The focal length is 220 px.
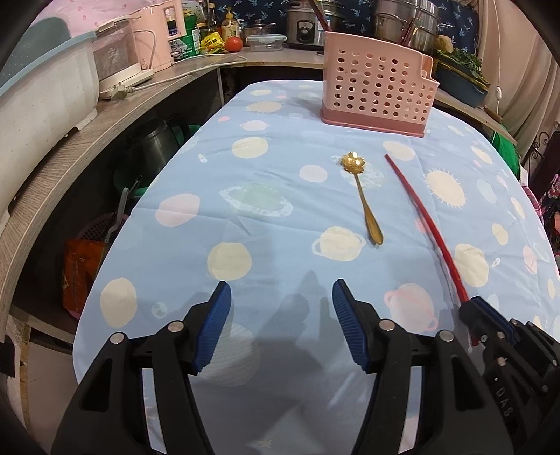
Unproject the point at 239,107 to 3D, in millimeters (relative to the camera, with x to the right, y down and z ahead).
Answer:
(-74, -218, 345)

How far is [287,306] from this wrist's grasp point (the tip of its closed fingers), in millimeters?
23

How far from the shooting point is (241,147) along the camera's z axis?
0.843ft

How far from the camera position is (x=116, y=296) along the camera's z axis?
14.1 centimetres

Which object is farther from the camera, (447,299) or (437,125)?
(437,125)

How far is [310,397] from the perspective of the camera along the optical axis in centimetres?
10.3

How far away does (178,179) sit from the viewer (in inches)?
8.85

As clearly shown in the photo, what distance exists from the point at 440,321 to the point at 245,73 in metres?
0.80

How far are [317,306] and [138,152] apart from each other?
0.54 m

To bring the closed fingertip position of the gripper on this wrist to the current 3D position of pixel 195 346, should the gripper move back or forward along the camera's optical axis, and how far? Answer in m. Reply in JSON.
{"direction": "back", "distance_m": 0.064}

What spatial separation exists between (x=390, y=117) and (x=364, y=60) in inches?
4.01

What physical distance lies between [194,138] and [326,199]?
221 millimetres

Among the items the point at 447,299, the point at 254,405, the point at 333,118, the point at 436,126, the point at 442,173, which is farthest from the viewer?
the point at 436,126

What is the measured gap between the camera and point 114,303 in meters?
0.14

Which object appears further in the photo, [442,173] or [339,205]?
[442,173]

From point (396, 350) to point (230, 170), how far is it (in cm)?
22.3

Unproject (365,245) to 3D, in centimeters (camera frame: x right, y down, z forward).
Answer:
(7.0, 1.5, 17.0)

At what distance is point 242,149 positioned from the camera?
0.832 ft

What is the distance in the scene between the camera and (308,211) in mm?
192

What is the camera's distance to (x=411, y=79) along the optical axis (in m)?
0.21

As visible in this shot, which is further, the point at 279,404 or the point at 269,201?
the point at 269,201

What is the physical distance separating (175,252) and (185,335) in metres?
0.11

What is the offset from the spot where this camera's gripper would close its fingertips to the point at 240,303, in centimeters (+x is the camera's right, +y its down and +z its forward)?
(-2.8, 1.9, 1.3)

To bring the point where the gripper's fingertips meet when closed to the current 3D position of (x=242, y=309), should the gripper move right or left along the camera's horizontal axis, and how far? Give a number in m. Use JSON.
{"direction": "left", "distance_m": 0.027}

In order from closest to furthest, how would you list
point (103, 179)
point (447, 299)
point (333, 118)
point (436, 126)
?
point (447, 299)
point (333, 118)
point (436, 126)
point (103, 179)

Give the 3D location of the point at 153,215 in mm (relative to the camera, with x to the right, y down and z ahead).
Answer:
(-131, -12, 193)

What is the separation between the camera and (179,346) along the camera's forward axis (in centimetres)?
6.5
